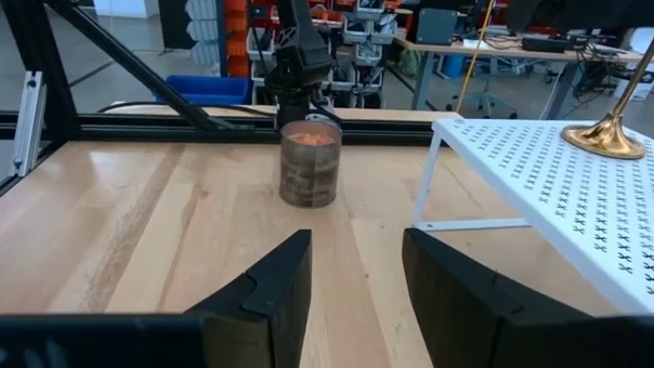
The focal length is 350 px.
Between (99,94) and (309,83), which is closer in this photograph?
(309,83)

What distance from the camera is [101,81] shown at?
3.07 meters

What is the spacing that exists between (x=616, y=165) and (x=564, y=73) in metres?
2.73

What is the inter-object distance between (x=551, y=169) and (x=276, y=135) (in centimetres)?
40.9

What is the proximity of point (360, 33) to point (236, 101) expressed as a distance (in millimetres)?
820

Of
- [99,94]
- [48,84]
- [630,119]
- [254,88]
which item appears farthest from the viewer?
[630,119]

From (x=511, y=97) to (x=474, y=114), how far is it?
637 mm

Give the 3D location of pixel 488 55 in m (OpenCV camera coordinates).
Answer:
(0.936, -0.742, 2.031)

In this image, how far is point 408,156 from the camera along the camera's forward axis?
1.955ft

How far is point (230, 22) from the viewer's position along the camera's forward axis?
7.286 feet

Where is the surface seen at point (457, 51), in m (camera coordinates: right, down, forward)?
(0.738, -0.750, 1.985)

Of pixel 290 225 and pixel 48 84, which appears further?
pixel 48 84

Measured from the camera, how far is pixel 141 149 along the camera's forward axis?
0.54 meters

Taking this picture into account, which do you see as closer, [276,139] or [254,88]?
[276,139]

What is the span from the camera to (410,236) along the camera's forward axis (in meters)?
0.10

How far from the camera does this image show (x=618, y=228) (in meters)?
0.22

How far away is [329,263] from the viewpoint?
1.201 feet

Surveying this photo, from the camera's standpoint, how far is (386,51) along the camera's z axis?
6.760ft

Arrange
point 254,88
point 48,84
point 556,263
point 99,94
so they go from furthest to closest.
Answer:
1. point 99,94
2. point 254,88
3. point 48,84
4. point 556,263

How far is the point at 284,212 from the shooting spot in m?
0.44

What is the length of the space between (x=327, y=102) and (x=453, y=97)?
125.20 inches

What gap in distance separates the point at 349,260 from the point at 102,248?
0.843 ft

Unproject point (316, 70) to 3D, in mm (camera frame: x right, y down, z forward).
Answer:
(-16, -175, 541)
